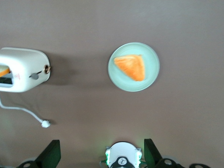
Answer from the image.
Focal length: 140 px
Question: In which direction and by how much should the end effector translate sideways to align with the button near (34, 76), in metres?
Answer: Left: 0.26 metres

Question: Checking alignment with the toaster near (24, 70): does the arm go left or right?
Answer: Left

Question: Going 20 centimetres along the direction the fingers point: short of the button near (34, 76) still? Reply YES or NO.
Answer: YES

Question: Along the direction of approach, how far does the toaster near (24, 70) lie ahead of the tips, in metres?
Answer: 0.33 metres

